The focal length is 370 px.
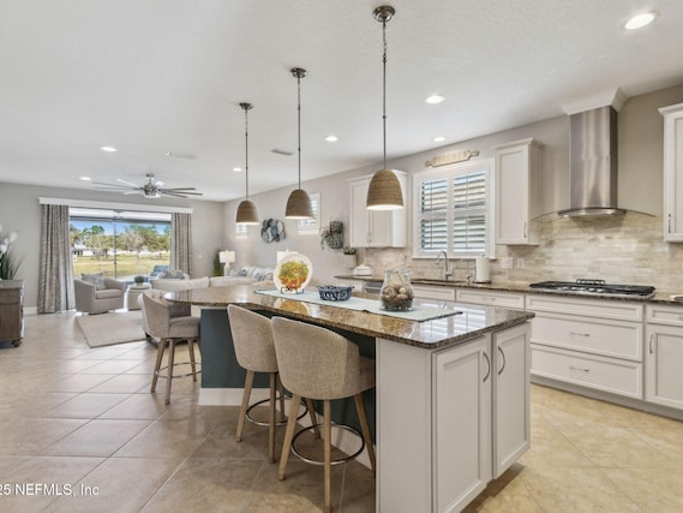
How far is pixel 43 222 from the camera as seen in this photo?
7921mm

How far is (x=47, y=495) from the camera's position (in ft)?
6.56

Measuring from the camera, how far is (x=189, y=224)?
9.75 meters

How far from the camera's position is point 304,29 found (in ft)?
7.57

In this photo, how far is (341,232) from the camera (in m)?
6.38

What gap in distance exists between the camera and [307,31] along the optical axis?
91.8 inches

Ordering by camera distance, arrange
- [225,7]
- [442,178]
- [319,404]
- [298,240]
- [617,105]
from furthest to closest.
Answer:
[298,240] > [442,178] > [617,105] > [319,404] > [225,7]

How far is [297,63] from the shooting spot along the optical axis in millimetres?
2722

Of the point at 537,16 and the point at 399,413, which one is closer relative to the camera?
the point at 399,413

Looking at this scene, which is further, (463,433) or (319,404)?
(319,404)

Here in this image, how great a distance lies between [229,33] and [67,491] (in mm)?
2817

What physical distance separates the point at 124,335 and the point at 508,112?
5.92 metres

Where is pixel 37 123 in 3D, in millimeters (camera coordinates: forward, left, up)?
(4070, 3276, 1439)

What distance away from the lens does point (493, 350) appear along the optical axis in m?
1.85

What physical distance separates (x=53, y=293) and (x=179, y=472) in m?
7.77

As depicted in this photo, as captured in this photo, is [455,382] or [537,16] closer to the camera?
[455,382]

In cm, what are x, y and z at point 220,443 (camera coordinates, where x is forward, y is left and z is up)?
(250, 81, -126)

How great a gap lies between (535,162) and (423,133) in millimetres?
1267

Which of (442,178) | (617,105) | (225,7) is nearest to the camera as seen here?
(225,7)

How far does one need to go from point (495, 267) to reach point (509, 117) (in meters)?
1.64

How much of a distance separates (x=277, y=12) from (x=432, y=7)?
2.92 feet

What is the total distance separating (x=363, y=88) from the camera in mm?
3135

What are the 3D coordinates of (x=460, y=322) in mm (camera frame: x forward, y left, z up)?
(1870, -610, -338)
